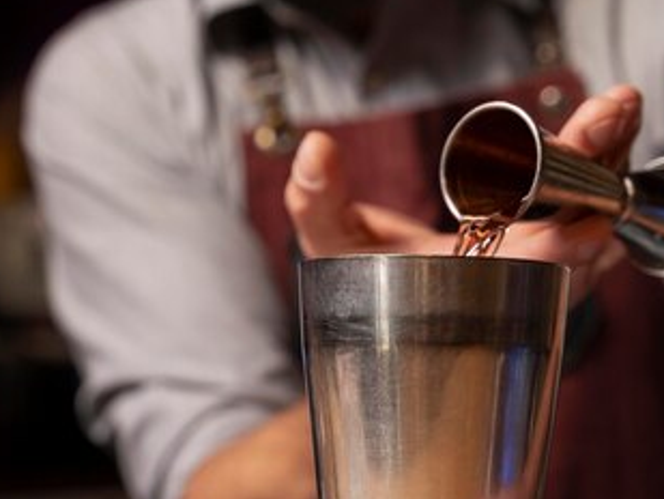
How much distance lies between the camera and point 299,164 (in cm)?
111

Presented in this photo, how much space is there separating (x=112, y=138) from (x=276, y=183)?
0.68 ft

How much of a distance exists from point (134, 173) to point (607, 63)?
487mm

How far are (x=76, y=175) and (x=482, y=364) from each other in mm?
1260

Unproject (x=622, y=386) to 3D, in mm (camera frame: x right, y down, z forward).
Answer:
(276, 130, 1738)

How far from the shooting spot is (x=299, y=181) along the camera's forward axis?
110cm

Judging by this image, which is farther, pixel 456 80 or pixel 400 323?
pixel 456 80

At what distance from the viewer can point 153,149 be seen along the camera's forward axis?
1.87 m

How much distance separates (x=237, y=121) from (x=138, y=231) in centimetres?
15

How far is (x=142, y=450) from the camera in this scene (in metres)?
1.73

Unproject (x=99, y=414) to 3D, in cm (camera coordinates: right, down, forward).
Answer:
(-23, 17, 186)

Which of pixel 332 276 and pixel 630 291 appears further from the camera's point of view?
pixel 630 291

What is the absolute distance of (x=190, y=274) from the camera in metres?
1.78

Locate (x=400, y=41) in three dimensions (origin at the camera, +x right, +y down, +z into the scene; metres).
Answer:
(0.07, -0.21, 1.86)

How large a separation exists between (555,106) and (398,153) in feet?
0.52

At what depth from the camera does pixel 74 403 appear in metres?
3.35

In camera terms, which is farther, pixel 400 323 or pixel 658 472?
pixel 658 472

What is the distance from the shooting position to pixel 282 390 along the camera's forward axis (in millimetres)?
1746

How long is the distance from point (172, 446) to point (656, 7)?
24.9 inches

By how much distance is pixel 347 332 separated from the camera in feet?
2.40

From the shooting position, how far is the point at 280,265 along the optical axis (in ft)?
5.89
